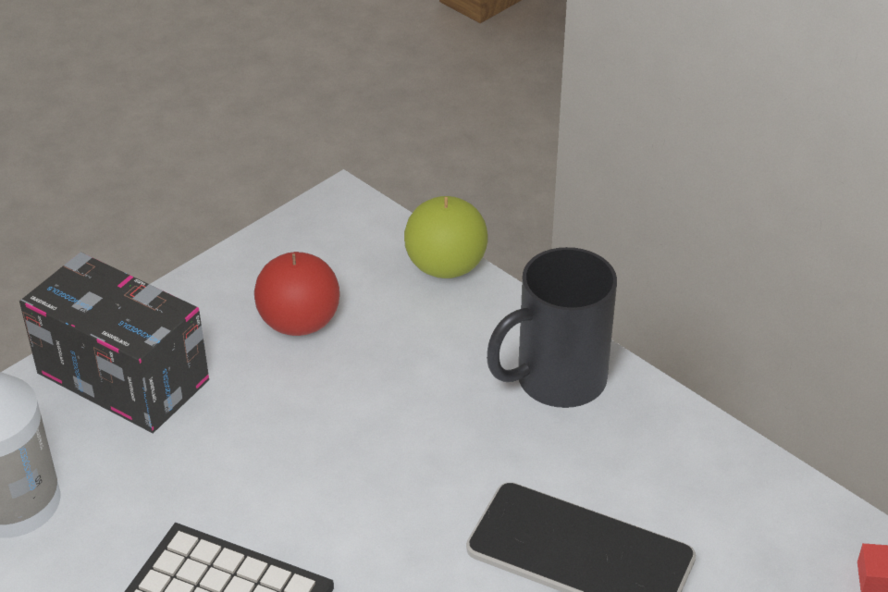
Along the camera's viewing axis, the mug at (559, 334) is 4 ft out.
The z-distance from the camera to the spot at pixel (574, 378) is 4 ft.
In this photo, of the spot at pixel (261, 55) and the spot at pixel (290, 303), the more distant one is the spot at pixel (261, 55).
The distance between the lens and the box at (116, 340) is 4 ft.
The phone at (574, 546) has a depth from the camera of 4 ft.
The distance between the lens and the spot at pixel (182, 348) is 4 ft.
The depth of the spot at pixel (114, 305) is 4 ft.
